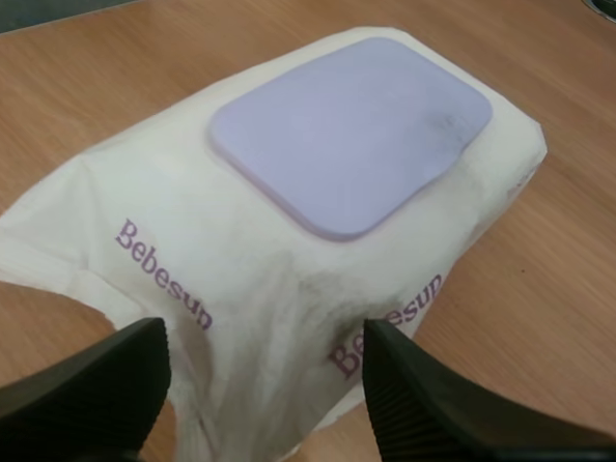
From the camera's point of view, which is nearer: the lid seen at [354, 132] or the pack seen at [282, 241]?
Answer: Closer: the pack
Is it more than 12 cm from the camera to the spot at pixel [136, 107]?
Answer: Yes
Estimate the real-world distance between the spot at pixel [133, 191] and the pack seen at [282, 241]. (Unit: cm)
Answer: Somewhere around 5.1 cm.
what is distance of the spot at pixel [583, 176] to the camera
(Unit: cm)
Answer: The depth is 27.6 cm.
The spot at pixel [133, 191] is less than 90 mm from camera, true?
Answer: No
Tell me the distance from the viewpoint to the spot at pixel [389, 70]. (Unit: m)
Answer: Roughly 0.160 m from the viewpoint.
